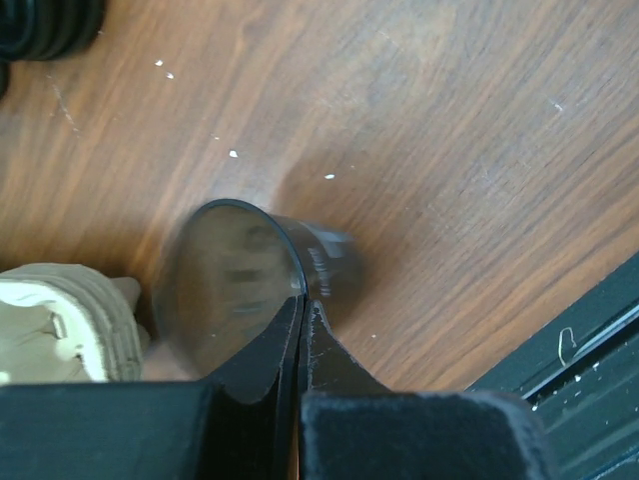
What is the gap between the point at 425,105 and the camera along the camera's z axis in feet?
0.72

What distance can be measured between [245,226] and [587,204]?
0.19 m

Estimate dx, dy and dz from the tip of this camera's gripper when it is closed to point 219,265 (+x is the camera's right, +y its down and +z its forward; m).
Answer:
(-0.045, -0.013, 0.045)

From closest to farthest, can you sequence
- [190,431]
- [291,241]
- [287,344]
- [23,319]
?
[190,431] < [287,344] < [291,241] < [23,319]

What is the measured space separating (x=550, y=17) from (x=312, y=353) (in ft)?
0.69

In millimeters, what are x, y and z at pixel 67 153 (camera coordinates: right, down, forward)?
(-188, -65, 279)

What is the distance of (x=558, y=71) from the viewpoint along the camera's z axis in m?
0.20

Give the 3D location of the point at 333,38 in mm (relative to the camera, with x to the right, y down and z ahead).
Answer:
(5, -116, 220)

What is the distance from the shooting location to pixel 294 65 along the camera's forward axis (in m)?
0.23

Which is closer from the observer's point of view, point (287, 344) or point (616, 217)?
point (287, 344)

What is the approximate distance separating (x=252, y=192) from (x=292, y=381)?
19.2 cm

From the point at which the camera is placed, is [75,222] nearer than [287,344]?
No

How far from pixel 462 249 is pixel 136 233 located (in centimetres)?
22.9

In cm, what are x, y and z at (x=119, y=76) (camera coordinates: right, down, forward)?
(-13.6, -11.0, 25.4)

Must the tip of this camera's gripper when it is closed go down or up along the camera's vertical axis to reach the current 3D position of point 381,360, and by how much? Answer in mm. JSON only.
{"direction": "down", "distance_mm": 57}

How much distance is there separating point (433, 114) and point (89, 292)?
0.756ft

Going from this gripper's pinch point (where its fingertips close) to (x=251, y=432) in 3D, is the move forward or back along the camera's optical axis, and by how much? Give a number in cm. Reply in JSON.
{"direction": "back", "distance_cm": 10.1}

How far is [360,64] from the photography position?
8.69 inches

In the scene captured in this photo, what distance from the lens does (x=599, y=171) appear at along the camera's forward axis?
0.21 metres

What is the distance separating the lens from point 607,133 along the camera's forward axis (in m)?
0.20

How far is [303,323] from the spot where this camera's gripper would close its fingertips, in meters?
0.03

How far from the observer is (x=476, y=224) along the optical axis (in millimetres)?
232

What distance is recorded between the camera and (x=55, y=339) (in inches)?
11.28

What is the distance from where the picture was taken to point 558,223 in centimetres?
22.2

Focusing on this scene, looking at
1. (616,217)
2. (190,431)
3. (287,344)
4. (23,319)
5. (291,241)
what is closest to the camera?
(190,431)

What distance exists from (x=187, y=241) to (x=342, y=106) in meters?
0.12
